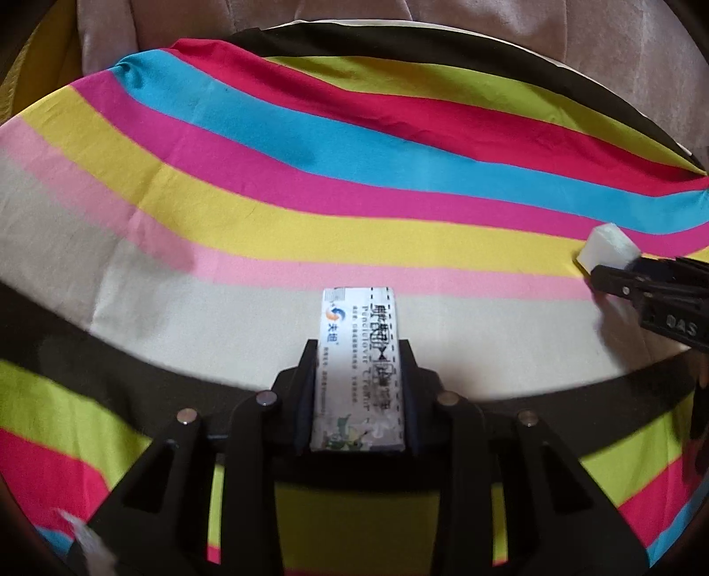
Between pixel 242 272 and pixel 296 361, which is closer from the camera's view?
pixel 296 361

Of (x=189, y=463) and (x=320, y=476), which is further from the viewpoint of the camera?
(x=320, y=476)

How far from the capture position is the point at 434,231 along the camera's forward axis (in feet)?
0.590

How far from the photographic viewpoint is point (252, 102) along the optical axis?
0.174 metres

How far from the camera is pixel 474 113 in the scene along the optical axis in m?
0.220

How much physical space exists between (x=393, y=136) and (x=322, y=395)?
0.721ft

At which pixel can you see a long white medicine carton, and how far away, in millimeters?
(357, 355), 108 millimeters

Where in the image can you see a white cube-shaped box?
[605, 251]

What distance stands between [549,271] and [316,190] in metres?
0.181

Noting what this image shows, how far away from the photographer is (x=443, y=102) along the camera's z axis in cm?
21.8

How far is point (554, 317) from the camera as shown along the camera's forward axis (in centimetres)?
13.6

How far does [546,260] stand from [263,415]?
20.0 cm

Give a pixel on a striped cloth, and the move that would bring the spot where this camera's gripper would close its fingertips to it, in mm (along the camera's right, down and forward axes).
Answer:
[310, 177], offset (-37, -113, 68)

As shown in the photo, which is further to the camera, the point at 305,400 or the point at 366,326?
the point at 366,326

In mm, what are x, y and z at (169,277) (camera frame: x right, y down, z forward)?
(-109, -1, 130)

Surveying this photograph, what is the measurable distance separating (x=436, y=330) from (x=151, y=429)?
15.6cm

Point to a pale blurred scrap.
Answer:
[84, 535]

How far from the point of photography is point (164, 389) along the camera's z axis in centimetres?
10.5

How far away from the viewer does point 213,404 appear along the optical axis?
106 millimetres

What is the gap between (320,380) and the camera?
0.101 m

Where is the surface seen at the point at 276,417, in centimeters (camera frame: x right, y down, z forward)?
(-2.6, 4.4, 7.6)
